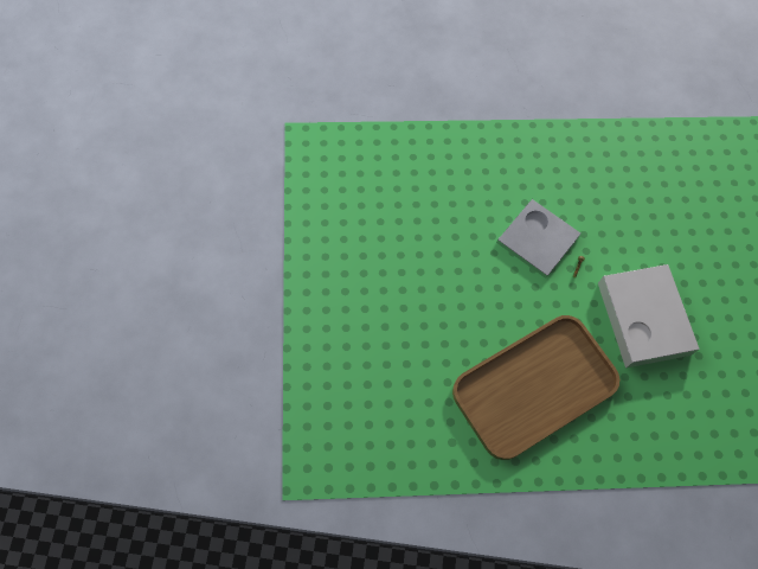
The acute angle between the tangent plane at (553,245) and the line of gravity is 90 degrees.
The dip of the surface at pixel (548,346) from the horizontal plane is 0 degrees.
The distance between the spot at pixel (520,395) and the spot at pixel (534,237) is 178 millimetres.
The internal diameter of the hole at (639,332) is 24 millimetres.
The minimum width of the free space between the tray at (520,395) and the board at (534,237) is 48 millimetres.
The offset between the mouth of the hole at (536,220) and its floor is 5 millimetres.
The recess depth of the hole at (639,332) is 3 millimetres.
